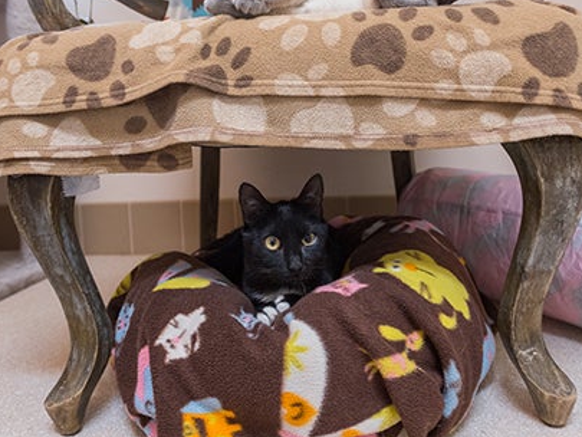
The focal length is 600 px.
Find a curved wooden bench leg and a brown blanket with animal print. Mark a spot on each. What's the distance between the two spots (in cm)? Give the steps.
Curved wooden bench leg: at (541, 260), depth ≈ 59.9 cm
Brown blanket with animal print: at (280, 89), depth ≈ 54.6 cm
Difference in the image plane ≈ 30.5 cm
Depth difference = 59.9 − 54.6 = 5.3 cm
Total distance = √(difference in the image plane² + depth difference²) = √(30.5² + 5.3²) = 31.0 cm
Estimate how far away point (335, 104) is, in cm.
55.0
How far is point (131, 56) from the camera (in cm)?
57.9
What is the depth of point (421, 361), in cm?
57.5
